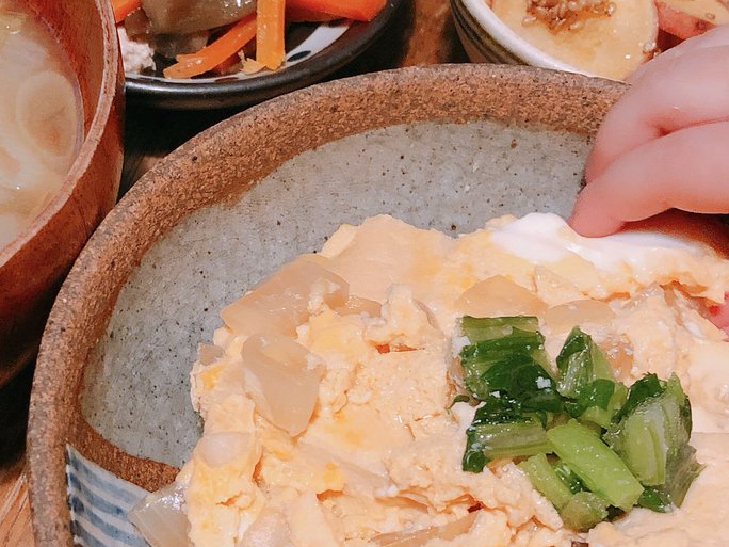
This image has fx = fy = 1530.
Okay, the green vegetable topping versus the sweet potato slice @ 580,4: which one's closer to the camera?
The green vegetable topping

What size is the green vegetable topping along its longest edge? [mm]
55 mm

